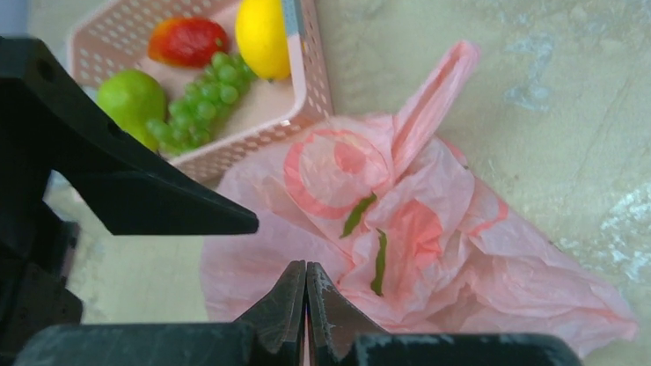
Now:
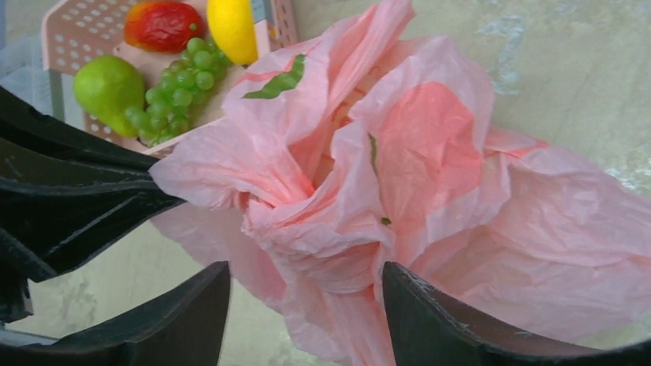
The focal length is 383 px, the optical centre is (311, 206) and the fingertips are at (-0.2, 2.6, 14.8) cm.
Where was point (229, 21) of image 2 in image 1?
[257, 36]
